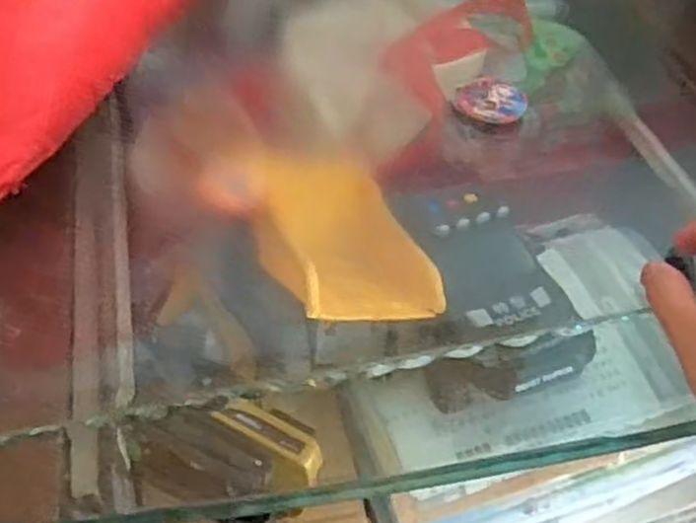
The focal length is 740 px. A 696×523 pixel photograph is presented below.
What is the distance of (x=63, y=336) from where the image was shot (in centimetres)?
40.2

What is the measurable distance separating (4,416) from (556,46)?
51.5 cm

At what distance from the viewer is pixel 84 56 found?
431mm

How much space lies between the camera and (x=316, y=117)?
57.8cm

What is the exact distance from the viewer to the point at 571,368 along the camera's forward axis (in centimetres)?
44.4

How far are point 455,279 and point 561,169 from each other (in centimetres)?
23.0

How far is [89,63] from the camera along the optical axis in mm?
438

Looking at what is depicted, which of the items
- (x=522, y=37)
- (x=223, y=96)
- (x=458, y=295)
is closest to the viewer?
(x=458, y=295)

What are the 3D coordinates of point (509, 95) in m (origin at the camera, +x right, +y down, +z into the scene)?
(0.110, -0.114, 0.502)

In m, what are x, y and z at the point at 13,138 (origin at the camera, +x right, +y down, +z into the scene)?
(-0.188, -0.069, 0.412)

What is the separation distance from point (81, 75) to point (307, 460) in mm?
264

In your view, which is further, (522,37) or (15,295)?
(522,37)

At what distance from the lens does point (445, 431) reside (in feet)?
1.62

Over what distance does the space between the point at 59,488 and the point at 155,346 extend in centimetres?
17.5

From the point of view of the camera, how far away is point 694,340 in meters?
0.34

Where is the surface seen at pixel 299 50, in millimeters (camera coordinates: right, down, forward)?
(-40, -172, 601)

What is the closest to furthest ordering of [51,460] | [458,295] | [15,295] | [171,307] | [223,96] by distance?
1. [51,460]
2. [15,295]
3. [458,295]
4. [171,307]
5. [223,96]

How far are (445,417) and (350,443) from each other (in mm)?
68

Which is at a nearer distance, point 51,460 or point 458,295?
point 51,460

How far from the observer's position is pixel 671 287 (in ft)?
1.20

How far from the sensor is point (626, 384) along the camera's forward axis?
1.655 ft

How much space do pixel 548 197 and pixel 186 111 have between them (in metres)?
0.34
